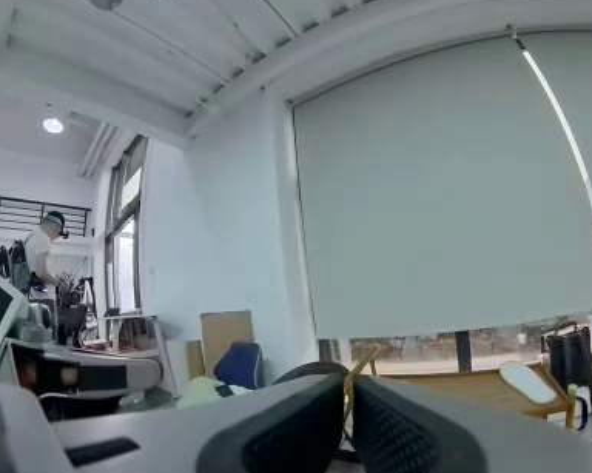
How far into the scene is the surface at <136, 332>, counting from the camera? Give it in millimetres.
About 2413 mm from the camera.

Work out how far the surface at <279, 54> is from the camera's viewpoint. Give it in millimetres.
That's 1641 mm.

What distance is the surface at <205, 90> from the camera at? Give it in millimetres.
It's about 2057 mm away.

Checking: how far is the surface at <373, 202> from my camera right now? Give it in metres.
I'd say 1.321 m.

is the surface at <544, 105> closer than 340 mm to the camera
Nope

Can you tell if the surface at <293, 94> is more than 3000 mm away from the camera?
Nope

